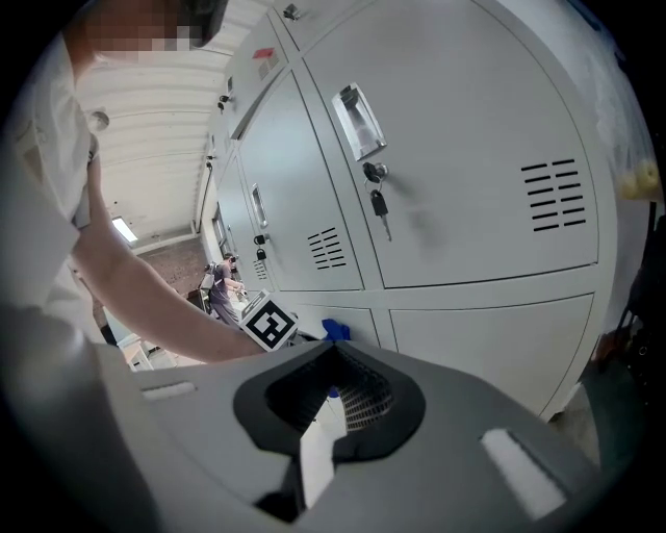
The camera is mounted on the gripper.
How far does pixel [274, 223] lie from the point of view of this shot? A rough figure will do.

324 millimetres from the camera.

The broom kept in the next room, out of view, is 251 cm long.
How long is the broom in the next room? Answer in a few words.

251 cm

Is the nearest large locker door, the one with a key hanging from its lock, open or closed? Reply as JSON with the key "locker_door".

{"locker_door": "closed"}

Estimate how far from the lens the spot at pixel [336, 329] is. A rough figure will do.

Somewhere near 276 millimetres.

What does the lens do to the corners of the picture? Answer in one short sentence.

The wide-angle lens leaves the corners dark.

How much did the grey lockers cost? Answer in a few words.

Can't tell from the photo.

